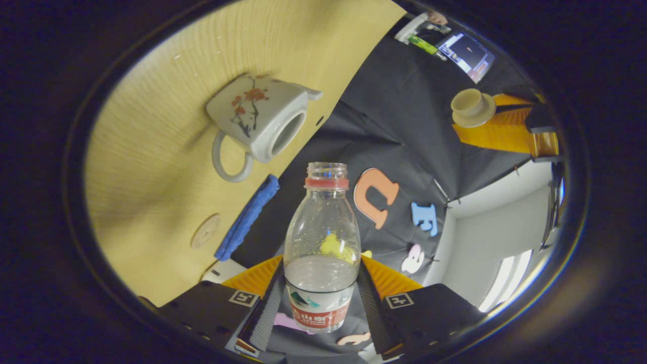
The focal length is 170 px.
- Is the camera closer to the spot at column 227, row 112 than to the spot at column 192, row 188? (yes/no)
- yes
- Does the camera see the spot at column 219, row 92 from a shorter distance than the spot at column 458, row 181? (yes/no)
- yes
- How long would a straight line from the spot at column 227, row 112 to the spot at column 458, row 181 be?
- The spot at column 227, row 112 and the spot at column 458, row 181 sit about 1614 mm from each other.
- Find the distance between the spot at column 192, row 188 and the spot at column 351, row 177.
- The spot at column 351, row 177 lies at a distance from the spot at column 192, row 188 of about 785 mm.
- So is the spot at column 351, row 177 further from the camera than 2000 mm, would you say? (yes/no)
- no
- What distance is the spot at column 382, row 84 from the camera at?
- The camera depth at the spot at column 382, row 84 is 651 mm.
